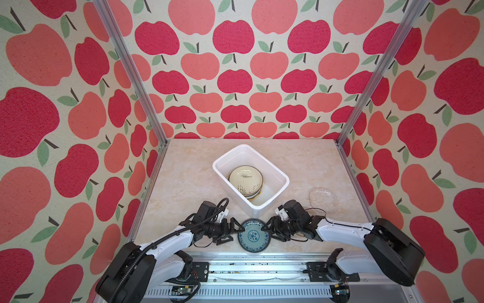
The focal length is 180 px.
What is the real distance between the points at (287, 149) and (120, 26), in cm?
103.1
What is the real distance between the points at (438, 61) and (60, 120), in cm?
125.0
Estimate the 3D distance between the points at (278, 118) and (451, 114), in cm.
72.0
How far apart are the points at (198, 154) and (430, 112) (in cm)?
108.4
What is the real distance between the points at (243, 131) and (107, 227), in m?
0.867
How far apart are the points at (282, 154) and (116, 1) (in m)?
1.042
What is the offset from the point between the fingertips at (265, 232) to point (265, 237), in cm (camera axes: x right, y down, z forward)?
-0.2, 2.3, 0.3
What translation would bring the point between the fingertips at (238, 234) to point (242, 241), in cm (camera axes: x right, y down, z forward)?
1.8, 3.7, 1.3
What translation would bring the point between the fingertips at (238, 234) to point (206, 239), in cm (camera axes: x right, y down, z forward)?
-14.4, 3.5, 2.6
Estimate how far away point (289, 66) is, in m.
0.920
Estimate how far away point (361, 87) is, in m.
0.981
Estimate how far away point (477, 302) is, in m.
0.535
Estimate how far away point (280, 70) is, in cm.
93.2
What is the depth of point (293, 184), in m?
1.024
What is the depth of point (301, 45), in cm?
85.4
